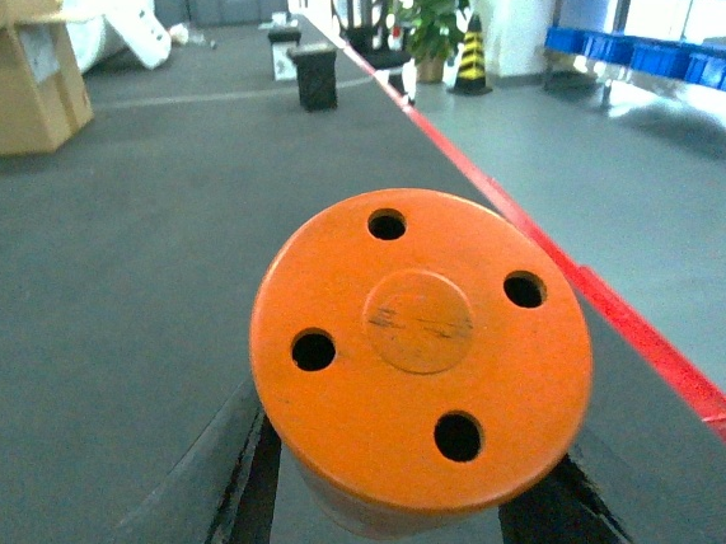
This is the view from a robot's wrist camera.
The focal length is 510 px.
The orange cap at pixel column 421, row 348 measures 4.3 cm across.
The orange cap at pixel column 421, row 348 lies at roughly 6.4 cm from the camera.
